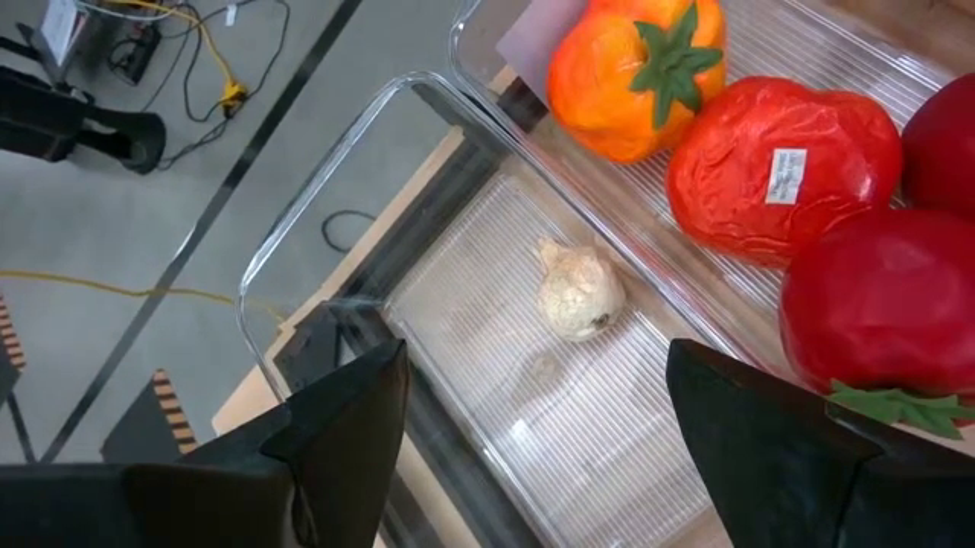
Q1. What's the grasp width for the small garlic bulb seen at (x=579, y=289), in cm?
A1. 4.0 centimeters

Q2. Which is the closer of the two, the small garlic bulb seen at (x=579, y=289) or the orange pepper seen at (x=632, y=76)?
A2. the orange pepper

